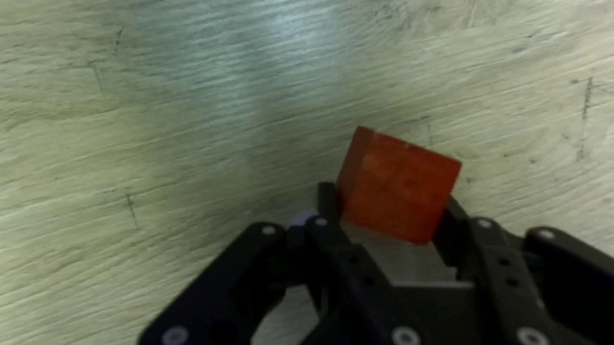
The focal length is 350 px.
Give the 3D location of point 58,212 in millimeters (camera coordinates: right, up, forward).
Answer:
(-123, -19, 172)

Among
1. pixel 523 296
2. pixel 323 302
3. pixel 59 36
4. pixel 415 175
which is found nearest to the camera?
pixel 523 296

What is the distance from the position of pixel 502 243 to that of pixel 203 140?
135 mm

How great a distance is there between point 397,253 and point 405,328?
122 millimetres

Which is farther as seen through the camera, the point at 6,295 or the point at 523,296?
the point at 6,295

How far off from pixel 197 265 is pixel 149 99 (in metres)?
0.086

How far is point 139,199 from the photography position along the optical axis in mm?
175

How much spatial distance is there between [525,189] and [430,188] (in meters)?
0.084

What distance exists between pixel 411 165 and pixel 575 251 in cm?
5.9

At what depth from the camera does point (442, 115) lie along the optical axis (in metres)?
0.182

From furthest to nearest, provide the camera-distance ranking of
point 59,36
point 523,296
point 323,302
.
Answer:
point 59,36
point 323,302
point 523,296

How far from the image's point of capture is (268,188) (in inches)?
7.06

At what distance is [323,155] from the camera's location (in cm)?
17.9

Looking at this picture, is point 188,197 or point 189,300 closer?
point 189,300

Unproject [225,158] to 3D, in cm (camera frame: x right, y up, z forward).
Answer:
(-4.2, 0.8, 17.6)

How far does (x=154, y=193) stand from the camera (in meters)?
0.175

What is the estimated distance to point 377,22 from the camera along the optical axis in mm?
174

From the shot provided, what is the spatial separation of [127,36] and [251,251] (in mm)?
126

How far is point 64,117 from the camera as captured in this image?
0.167m

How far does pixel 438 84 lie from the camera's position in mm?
180

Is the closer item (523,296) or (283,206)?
(523,296)

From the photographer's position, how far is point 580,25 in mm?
182

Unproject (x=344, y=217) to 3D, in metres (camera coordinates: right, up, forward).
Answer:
(0.015, -0.018, 0.145)
